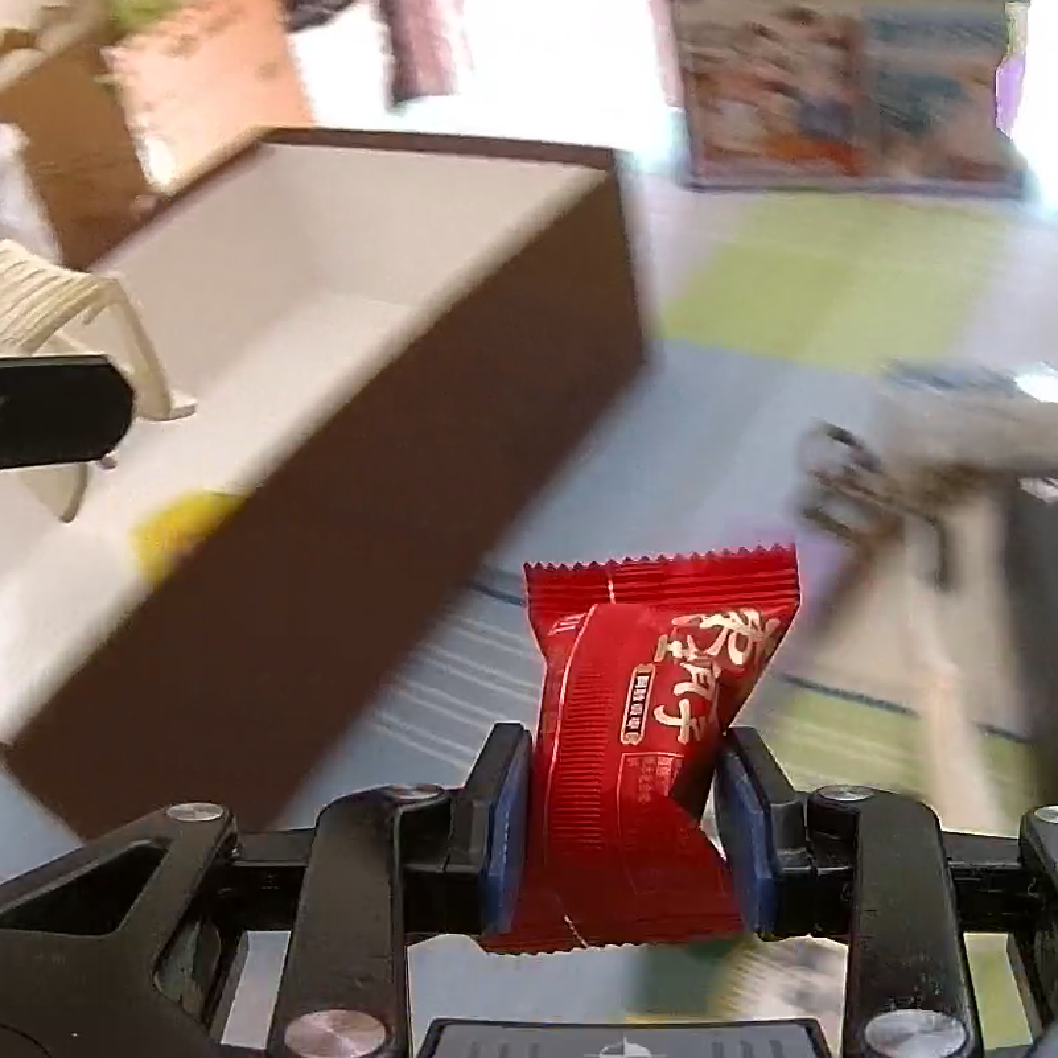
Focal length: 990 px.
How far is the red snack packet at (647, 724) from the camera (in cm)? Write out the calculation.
True size: about 5.2 cm
Endpoints: (624, 942), (665, 558)
Size in pixels = sqrt((665 - 624)^2 + (942 - 558)^2) = 386 px
Depth = focal length * true size / size in pixels = 990 * 5.2 / 386 = 13.3 cm
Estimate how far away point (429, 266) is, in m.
0.519
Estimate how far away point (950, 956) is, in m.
0.065
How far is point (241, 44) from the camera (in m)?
1.245
